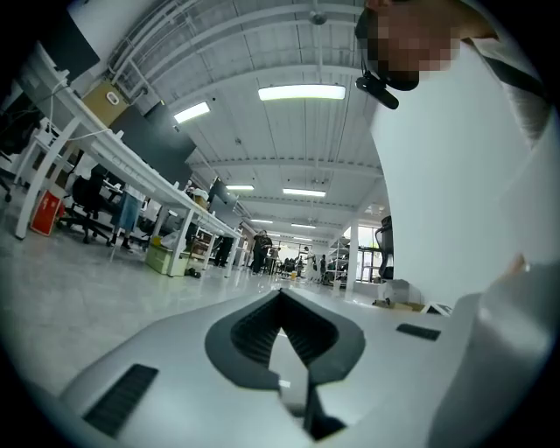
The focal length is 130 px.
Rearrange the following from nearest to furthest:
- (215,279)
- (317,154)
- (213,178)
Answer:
(215,279)
(317,154)
(213,178)

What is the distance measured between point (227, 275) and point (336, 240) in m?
4.564

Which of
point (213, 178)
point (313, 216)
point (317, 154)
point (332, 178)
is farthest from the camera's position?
point (313, 216)

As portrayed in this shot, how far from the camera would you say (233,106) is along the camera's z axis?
214.3 centimetres

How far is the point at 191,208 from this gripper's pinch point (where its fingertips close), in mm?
1505

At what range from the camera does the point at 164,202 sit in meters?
1.245

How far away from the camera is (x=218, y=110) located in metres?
2.237

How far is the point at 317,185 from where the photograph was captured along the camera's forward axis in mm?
4237

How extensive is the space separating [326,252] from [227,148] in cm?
535.1

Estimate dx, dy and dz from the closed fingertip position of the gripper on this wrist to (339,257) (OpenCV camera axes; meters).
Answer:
(2.480, 1.416, 5.027)

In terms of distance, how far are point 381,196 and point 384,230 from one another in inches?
102.52

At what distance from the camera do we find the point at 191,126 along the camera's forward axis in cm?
264.8

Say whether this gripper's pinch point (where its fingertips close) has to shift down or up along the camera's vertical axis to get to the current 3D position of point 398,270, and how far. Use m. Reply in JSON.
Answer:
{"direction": "down", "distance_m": 0.360}

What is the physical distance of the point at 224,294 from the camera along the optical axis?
1138 millimetres

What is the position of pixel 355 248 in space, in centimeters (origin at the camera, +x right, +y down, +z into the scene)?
(294.6, 99.8, 470.2)

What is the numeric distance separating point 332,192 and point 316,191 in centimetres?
93.8

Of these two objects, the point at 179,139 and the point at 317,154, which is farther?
the point at 317,154

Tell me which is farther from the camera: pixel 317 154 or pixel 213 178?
pixel 213 178

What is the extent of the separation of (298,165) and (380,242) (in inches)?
102.60

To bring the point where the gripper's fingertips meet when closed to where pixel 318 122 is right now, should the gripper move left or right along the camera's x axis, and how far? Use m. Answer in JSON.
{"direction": "right", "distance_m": 0.770}

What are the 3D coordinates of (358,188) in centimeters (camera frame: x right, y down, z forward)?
(252.8, -111.0, 384.5)

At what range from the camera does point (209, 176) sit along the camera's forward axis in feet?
15.236

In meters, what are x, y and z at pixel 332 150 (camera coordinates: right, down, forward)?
(1.243, -1.732, 2.826)

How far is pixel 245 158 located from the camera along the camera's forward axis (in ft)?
12.021

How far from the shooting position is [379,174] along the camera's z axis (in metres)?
2.812

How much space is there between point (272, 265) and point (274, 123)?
470.9cm
